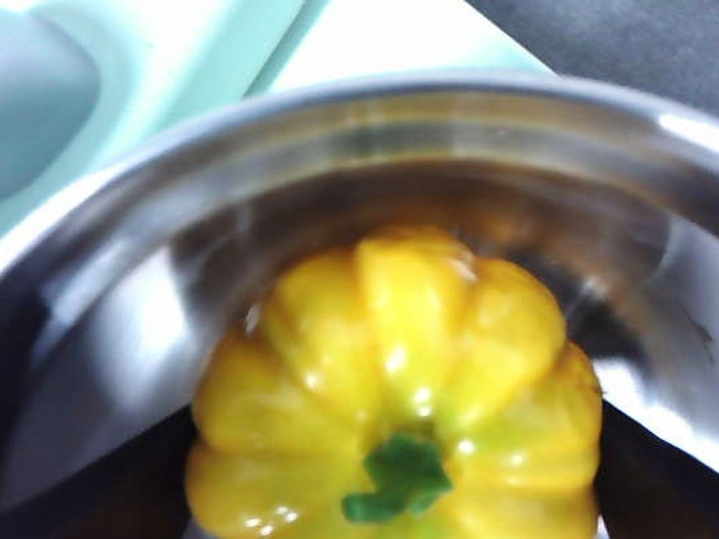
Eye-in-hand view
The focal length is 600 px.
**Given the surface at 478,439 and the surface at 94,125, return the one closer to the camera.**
the surface at 478,439

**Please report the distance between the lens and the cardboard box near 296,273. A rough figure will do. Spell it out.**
not in frame

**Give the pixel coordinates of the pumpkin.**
396,410

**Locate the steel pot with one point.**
357,130

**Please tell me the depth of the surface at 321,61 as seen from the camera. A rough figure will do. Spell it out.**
nineteen centimetres

